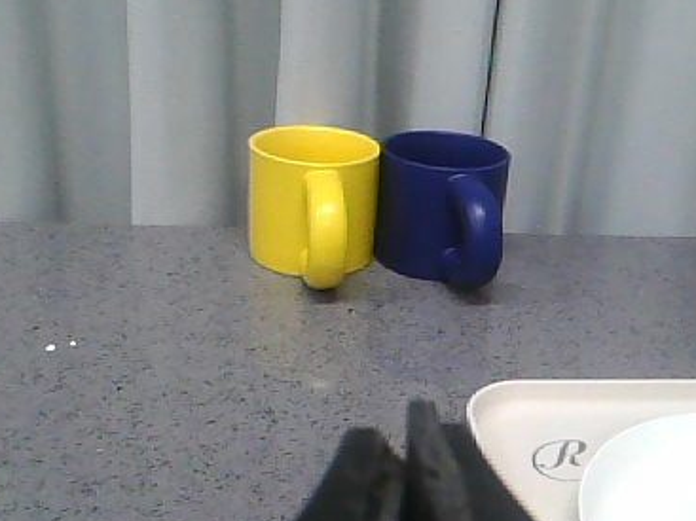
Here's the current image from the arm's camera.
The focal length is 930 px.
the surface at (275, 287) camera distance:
607 mm
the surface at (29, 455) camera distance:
432 mm
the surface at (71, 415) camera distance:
464 mm
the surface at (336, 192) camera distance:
579 mm
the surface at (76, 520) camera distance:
393 mm
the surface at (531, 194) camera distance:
705 mm
